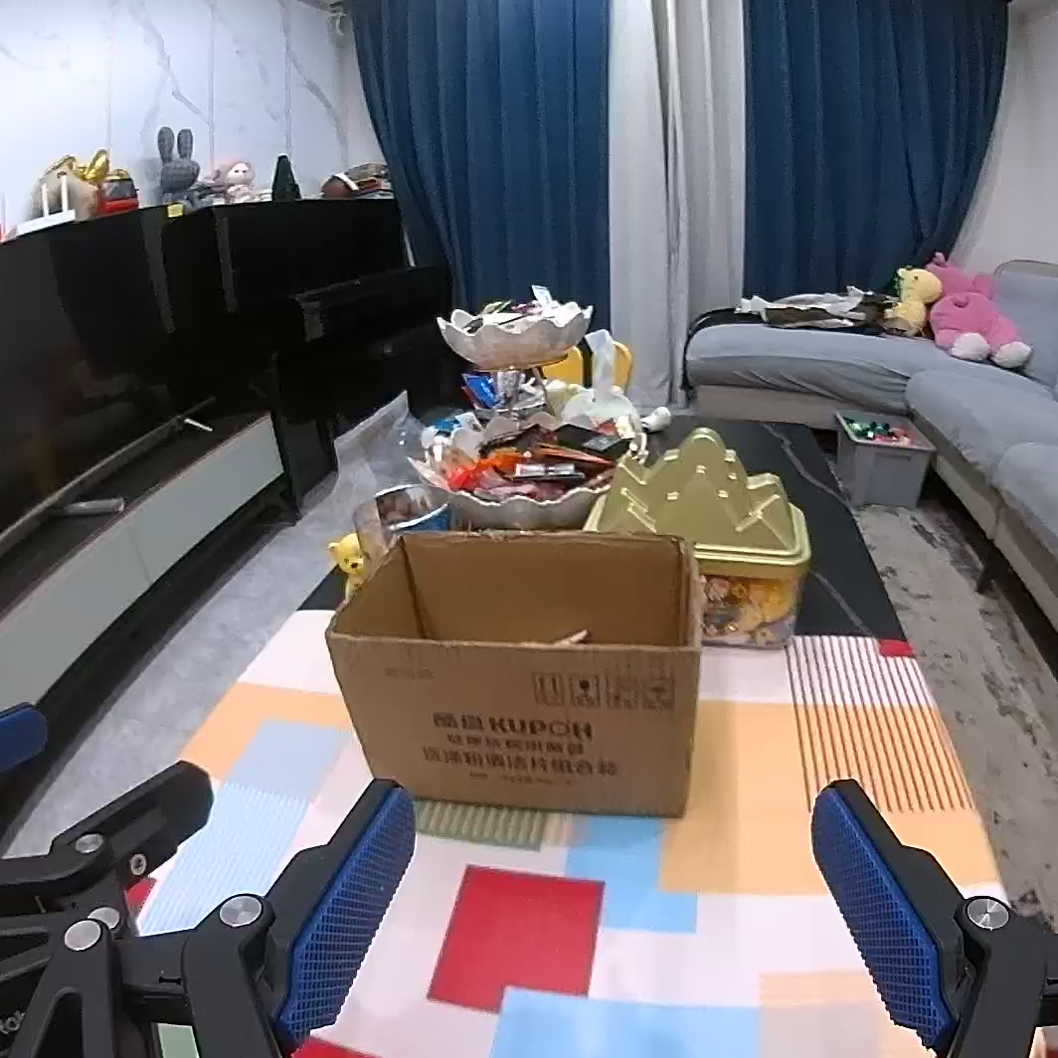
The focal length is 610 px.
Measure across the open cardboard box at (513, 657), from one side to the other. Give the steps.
Physical size ≈ 20.3 cm
Edges: (506, 806), (519, 534)
Apparent size = √((519 − 506)² + (806 − 534)²) = 272 px
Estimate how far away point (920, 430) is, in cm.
169.6
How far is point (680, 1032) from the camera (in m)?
0.288
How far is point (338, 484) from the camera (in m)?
0.667
